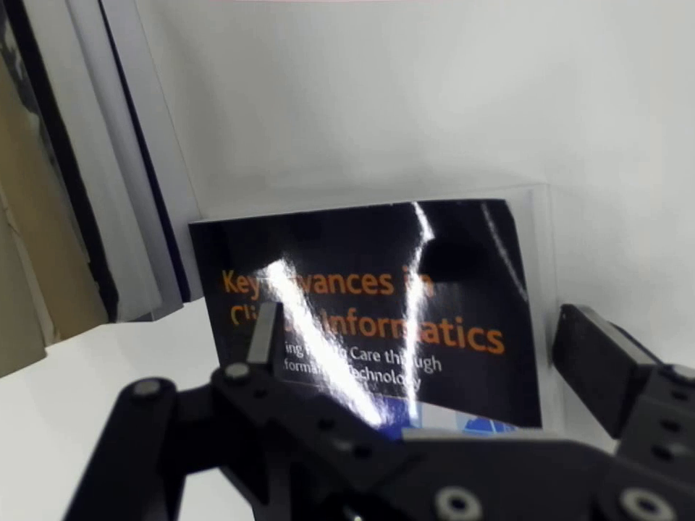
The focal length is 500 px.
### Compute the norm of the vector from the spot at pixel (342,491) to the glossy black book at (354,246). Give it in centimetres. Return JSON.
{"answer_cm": 10.9}

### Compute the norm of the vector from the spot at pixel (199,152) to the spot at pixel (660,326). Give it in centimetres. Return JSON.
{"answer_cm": 19.0}

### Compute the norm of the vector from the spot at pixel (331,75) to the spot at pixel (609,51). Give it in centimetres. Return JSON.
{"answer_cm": 8.9}

